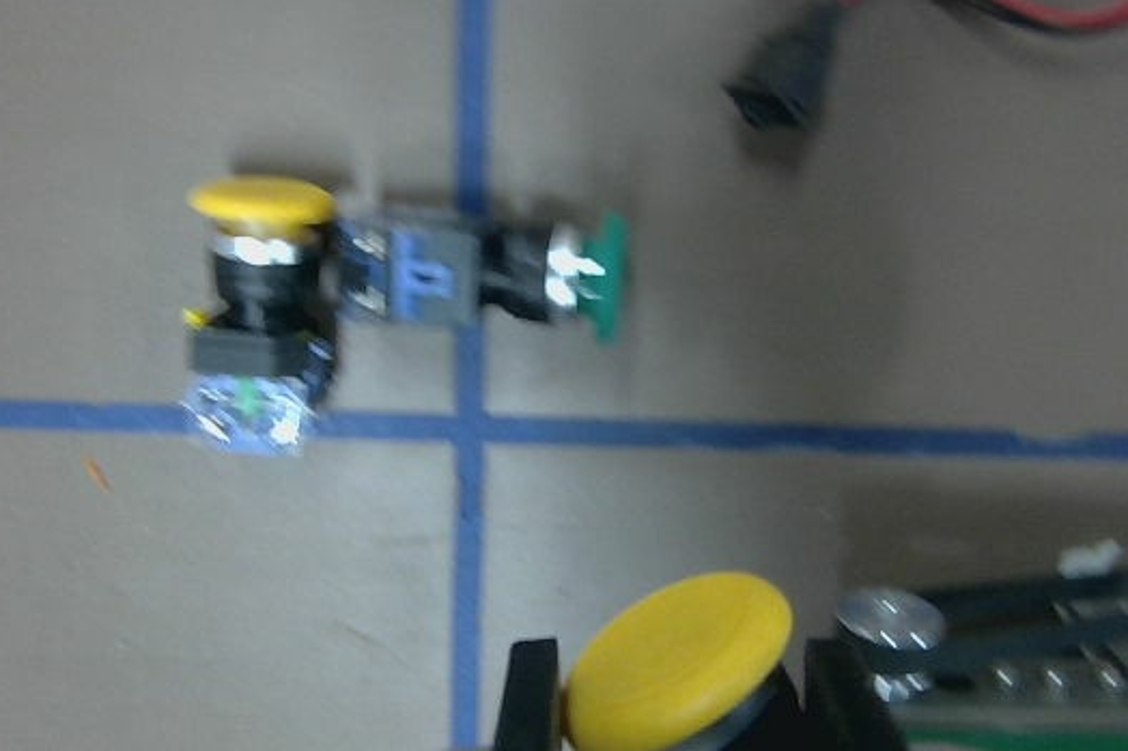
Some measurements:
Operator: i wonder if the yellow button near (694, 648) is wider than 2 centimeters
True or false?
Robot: True.
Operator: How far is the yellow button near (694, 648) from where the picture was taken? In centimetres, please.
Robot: 14.1 centimeters.
